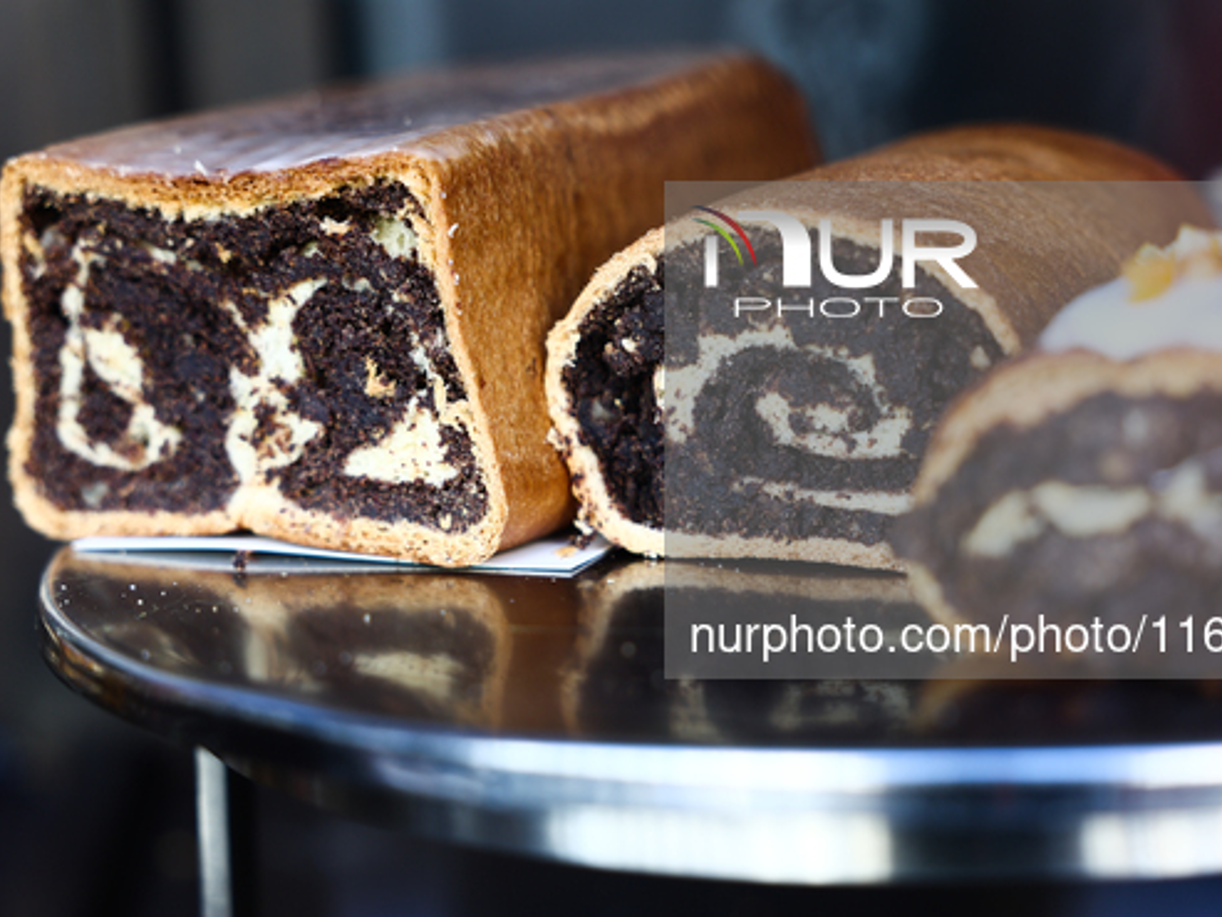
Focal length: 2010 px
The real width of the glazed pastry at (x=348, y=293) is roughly 4.5 inches.
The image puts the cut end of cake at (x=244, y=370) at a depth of 18.4 inches.
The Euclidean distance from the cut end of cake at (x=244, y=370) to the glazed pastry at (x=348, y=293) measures 1.4 inches.
